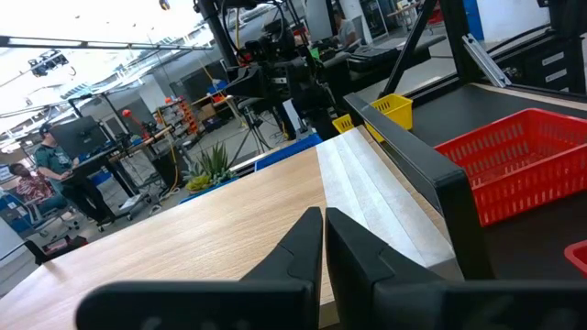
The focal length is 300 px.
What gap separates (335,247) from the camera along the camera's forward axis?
0.280ft

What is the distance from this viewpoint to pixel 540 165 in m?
0.30

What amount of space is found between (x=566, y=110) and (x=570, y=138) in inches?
6.19

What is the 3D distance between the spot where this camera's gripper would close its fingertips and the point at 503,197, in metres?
0.29

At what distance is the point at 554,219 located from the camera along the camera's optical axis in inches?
11.64

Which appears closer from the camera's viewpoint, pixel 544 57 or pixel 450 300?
pixel 450 300

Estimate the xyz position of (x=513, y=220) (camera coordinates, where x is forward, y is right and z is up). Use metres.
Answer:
(0.315, 0.233, -0.057)

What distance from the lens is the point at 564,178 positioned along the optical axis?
0.30 meters

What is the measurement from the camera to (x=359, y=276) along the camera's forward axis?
65 millimetres

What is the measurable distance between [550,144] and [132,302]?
48.4cm

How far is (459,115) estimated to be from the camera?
0.59 meters

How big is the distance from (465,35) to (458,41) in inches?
0.74

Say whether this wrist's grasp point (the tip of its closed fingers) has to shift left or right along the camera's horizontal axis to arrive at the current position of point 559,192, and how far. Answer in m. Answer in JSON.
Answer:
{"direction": "right", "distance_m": 0.266}

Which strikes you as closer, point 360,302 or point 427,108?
point 360,302

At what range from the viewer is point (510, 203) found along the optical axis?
12.34 inches

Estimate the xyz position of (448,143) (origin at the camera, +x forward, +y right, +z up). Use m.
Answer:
(0.416, 0.214, 0.034)

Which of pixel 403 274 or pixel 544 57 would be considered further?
pixel 544 57

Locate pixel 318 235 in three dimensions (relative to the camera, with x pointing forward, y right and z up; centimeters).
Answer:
(8.1, 0.6, -1.8)

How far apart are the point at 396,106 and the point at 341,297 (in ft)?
2.25

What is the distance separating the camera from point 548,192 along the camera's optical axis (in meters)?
0.31

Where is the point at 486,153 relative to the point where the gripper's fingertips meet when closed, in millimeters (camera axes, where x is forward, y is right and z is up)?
(309, 261, 39)

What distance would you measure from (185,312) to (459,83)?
32.50 inches

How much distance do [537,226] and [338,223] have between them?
12.38 inches

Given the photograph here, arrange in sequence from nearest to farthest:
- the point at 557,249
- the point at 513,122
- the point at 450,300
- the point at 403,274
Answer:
the point at 450,300, the point at 403,274, the point at 557,249, the point at 513,122

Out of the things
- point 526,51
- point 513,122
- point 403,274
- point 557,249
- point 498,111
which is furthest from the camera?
point 526,51

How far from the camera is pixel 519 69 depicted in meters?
0.73

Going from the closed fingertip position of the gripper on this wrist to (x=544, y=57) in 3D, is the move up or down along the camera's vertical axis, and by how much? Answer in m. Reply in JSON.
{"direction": "up", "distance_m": 0.292}
